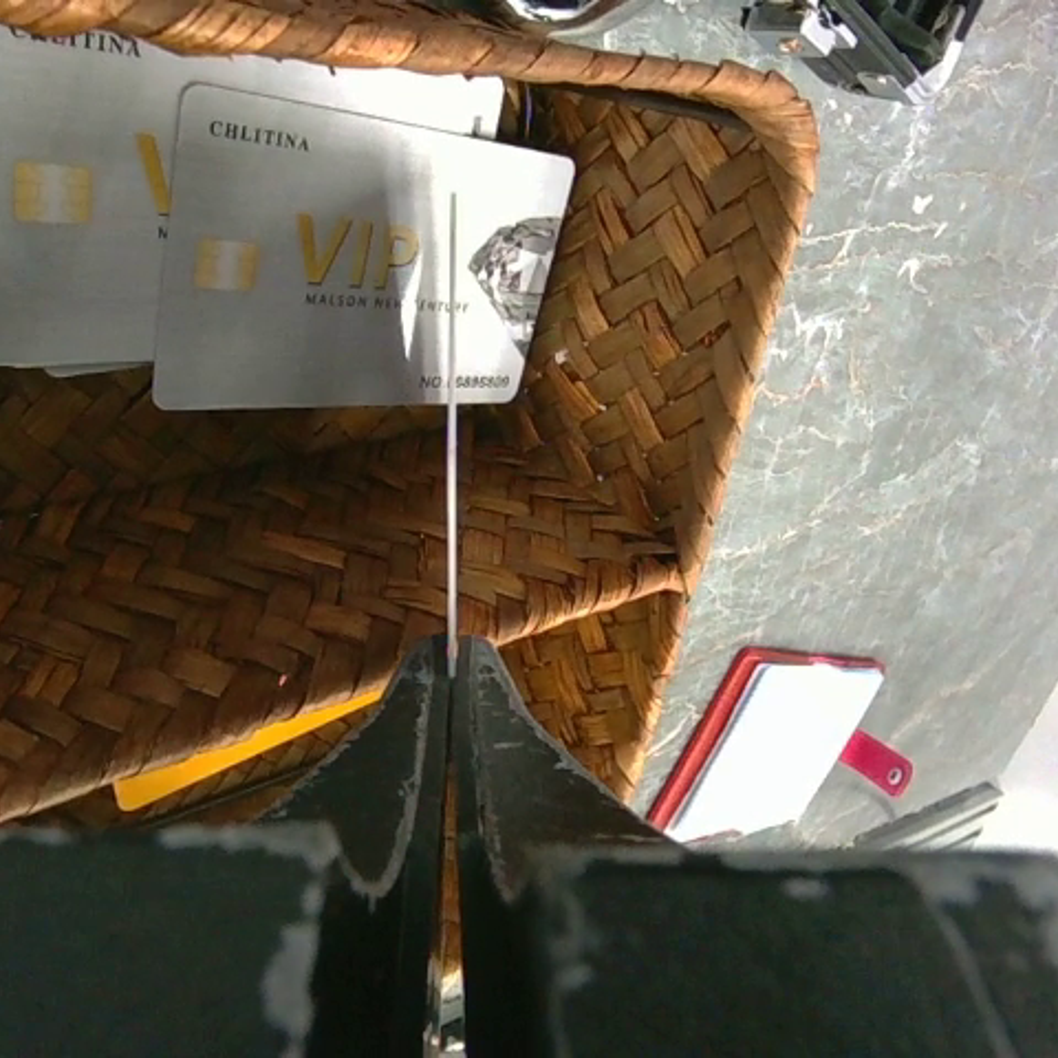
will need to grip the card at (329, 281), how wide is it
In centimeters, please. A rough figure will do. My estimate is 5 cm.
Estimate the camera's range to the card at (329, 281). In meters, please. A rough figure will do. Close to 0.17 m.
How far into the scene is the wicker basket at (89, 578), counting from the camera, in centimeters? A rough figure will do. Approximately 17 cm.
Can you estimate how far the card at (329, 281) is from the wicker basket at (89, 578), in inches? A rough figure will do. I'd say 3 in.
